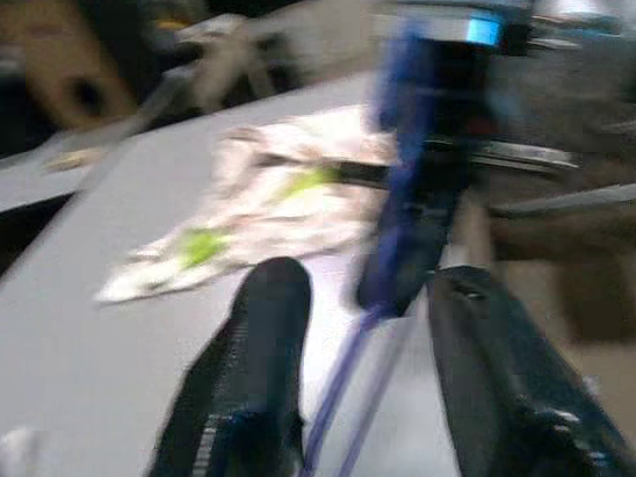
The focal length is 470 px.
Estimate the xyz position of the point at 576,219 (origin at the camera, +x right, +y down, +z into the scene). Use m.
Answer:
(0.502, -0.036, 0.906)

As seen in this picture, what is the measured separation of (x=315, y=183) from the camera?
1.906 ft

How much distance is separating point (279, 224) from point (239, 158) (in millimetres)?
167

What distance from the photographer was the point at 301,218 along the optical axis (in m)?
0.541

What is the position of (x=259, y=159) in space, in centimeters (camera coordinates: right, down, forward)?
(-8.7, -11.5, 69.4)

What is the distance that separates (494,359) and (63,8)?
1192 millimetres

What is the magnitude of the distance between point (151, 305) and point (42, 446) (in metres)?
0.173

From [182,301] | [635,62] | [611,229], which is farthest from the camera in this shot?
[611,229]

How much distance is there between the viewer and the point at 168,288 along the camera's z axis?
0.554 metres

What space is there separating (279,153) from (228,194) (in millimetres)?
112

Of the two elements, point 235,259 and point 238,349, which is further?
point 235,259

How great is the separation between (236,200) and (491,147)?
0.436 m

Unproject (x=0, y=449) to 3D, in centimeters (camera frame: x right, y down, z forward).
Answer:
(-31.2, 20.8, 46.0)

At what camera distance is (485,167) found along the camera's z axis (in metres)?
0.228

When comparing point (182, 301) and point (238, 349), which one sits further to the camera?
point (182, 301)

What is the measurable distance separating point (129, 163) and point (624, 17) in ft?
2.802

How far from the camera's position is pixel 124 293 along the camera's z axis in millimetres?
576

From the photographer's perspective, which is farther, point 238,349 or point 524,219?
point 524,219

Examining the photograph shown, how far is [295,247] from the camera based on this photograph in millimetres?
519

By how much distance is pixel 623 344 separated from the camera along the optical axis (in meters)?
0.997

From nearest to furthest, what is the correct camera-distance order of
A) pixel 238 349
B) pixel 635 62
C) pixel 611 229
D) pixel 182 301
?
1. pixel 238 349
2. pixel 635 62
3. pixel 182 301
4. pixel 611 229

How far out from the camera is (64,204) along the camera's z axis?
916mm

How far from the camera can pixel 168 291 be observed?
0.558m
